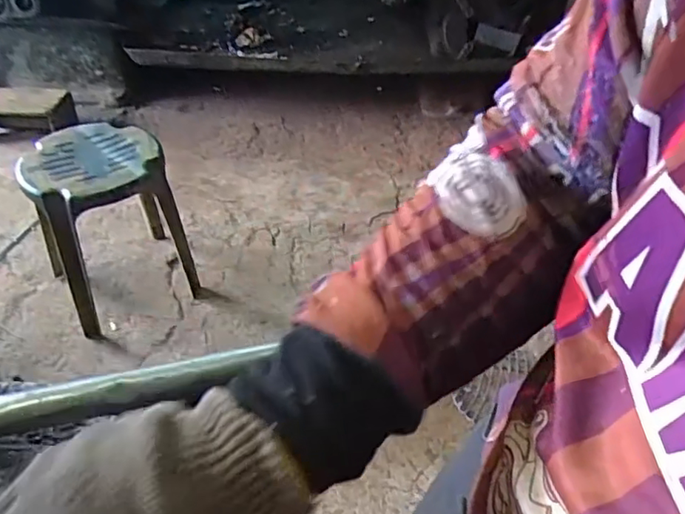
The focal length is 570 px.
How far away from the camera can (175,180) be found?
198.8 cm

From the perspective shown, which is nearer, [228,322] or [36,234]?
[228,322]

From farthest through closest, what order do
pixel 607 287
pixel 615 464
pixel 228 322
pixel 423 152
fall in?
pixel 423 152 > pixel 228 322 > pixel 607 287 > pixel 615 464

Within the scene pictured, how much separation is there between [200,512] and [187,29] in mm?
2529

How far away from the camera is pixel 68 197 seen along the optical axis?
1258 millimetres

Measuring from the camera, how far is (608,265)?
23.0 cm

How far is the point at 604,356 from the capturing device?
0.242 meters

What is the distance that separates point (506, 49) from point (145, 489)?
2.092m

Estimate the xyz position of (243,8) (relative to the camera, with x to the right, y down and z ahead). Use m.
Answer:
(-0.412, -1.036, 2.386)

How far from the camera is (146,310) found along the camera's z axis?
62.52 inches

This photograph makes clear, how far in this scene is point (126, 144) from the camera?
4.589ft

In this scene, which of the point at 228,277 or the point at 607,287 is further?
the point at 228,277

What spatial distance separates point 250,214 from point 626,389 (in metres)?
1.664

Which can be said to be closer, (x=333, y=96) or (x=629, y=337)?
(x=629, y=337)

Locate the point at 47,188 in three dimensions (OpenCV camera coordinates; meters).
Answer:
(-0.657, -0.152, 1.278)

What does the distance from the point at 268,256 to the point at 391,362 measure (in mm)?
1484

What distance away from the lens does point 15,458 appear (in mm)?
328

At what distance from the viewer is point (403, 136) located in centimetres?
218.7

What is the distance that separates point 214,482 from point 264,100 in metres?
2.170

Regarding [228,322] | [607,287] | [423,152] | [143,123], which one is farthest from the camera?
[143,123]

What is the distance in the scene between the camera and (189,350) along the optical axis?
1504 millimetres

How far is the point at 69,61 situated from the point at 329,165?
1.157 m

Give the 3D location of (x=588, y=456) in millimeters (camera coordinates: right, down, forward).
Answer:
(93, 76, 219)
